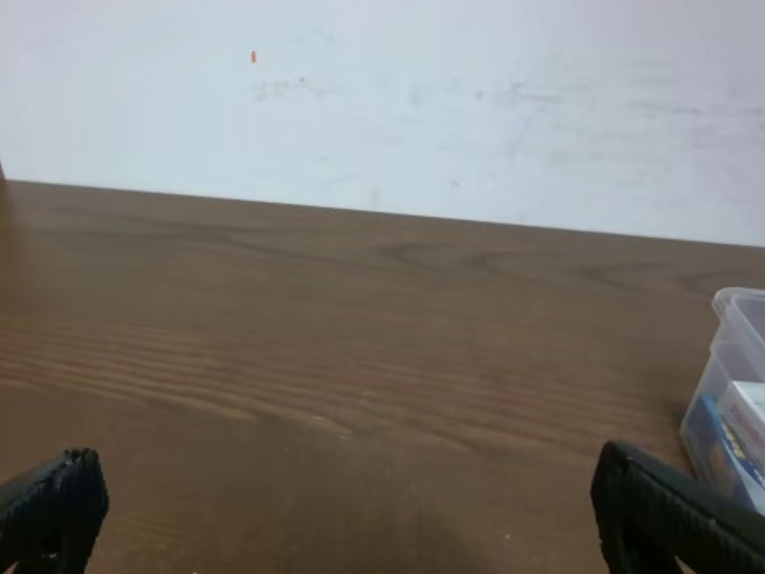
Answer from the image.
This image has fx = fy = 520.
[INFO] the container at (764, 421) distance (gripper tips): 27.9 cm
